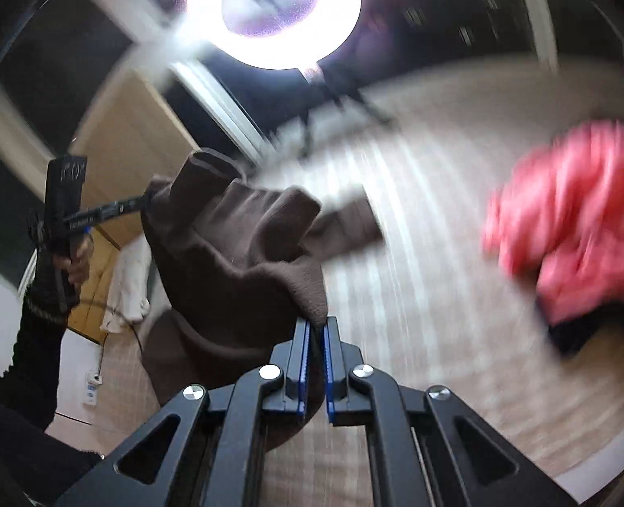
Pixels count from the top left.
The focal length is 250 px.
(1) Guess how far point <433, 67> is from the lens. Use meters.
Solution: 0.415 meters
(2) Can you tell how far point <279, 146> is from the camera? Use meters.
Solution: 0.577 meters
(3) Estimate depth: point <469, 370>. Use meters.
Solution: 0.174 meters
(4) Check whether point <144, 294> lies at a greater depth than point <378, 272>.
Solution: yes
(5) Find the difference in distance from the camera, point <390, 284> versus point <326, 450>. Use meters.
Solution: 0.068 meters
(6) Point <326, 450> from point <433, 67>, distance? Use meters.
Solution: 0.723 meters
